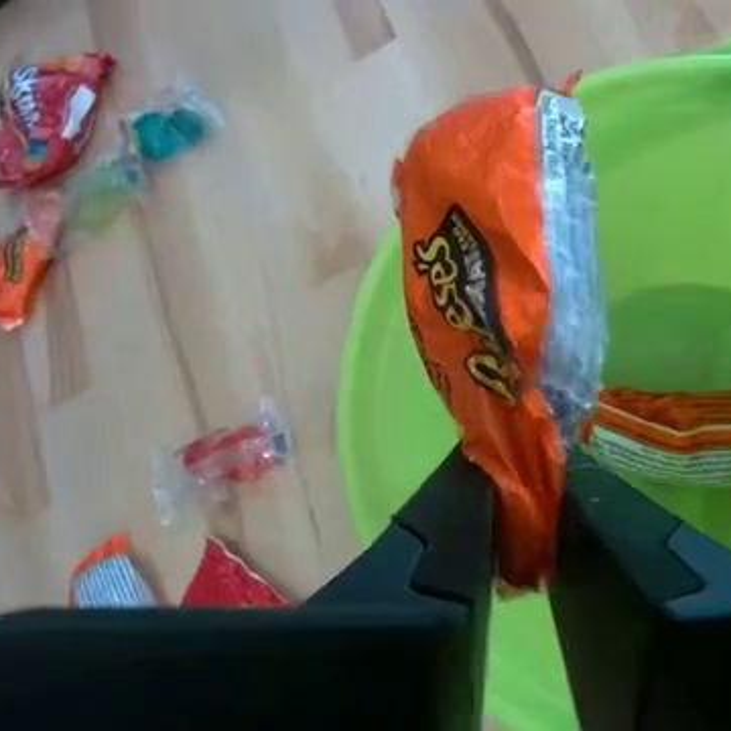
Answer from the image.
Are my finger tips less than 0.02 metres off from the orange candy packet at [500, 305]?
no
